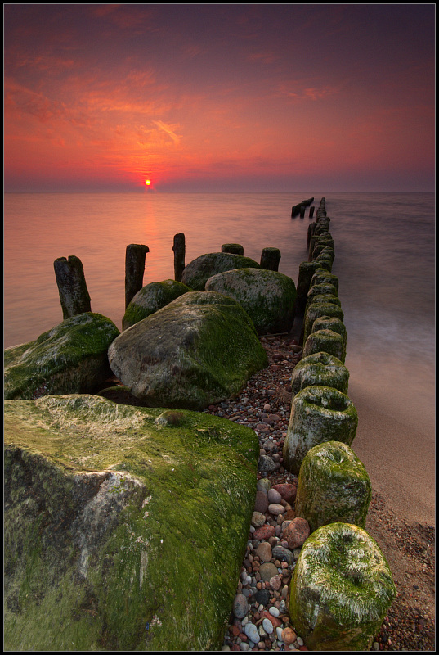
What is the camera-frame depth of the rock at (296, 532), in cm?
246.5
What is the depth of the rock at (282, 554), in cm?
243.4
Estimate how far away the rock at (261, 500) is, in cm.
284.0
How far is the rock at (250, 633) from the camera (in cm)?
200.0
